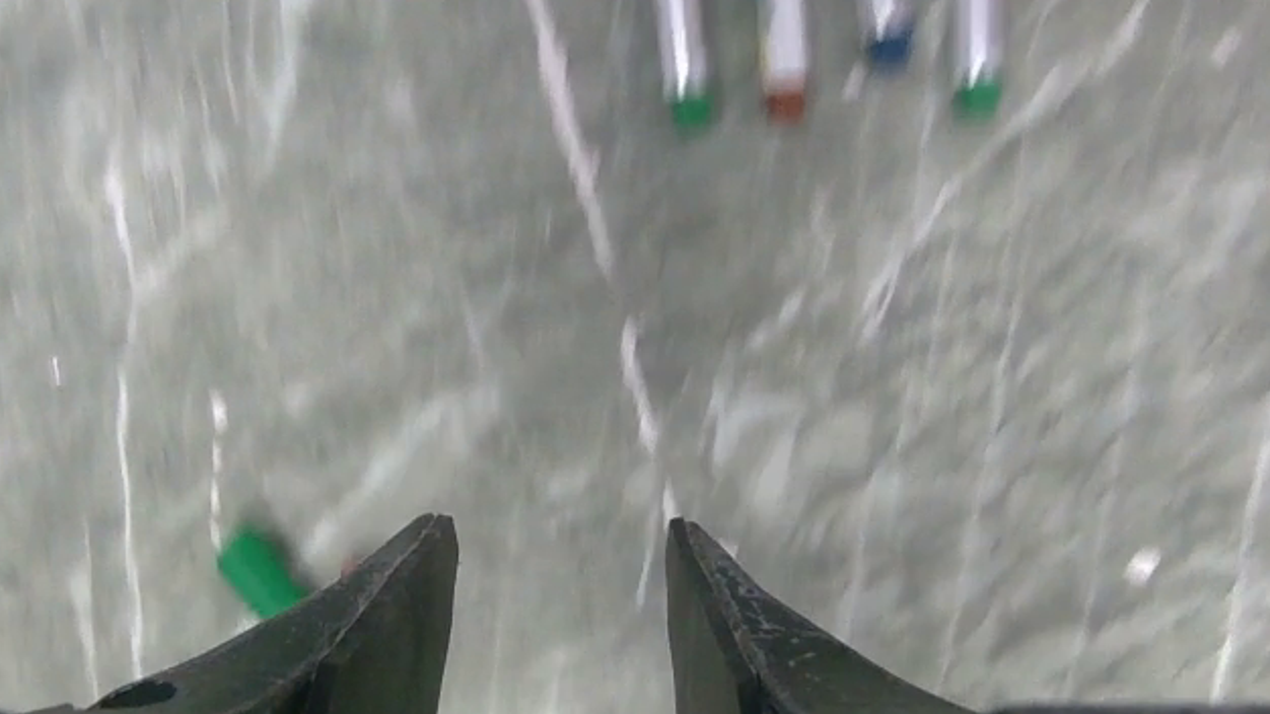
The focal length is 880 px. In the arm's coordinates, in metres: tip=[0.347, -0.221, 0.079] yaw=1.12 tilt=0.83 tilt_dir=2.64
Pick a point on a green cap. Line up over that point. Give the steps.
Green cap: pixel (250, 556)
Spot straight below the gripper: (559, 482)
Gap right in the image ≈ -0.073 m
Gap up in the image ≈ -0.017 m
Image right, in the arm's axes = (cos(yaw), sin(yaw)) = (cos(1.12), sin(1.12)) = (0.436, 0.900)
Image up, in the arm's axes = (-sin(yaw), cos(yaw)) = (-0.900, 0.436)
Move = gap right × image right + gap up × image up = -0.073 × (0.436, 0.900) + (-0.017) × (-0.900, 0.436) = (-0.017, -0.073) m
Goal = tip + move = (0.347, -0.221) + (-0.017, -0.073) = (0.330, -0.294) m
Distance to move = √((-0.017)² + (-0.073)²) = 0.075 m
Lined up already (within 0.02 m)? 0.075 ≥ 0.02, so no
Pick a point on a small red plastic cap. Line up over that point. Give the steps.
Small red plastic cap: pixel (782, 104)
Spot straight below the gripper: (559, 482)
Gap right in the image ≈ 0.051 m
Gap up in the image ≈ 0.091 m
Image right, in the arm's axes = (cos(yaw), sin(yaw)) = (cos(1.12), sin(1.12)) = (0.436, 0.900)
Image up, in the arm's axes = (-sin(yaw), cos(yaw)) = (-0.900, 0.436)
Move = gap right × image right + gap up × image up = 0.051 × (0.436, 0.900) + 0.091 × (-0.900, 0.436) = (-0.060, 0.086) m
Goal = tip + move = (0.347, -0.221) + (-0.060, 0.086) = (0.287, -0.135) m
Distance to move = √((-0.060)² + 0.086²) = 0.105 m
Lined up already (within 0.02 m)? 0.105 ≥ 0.02, so no
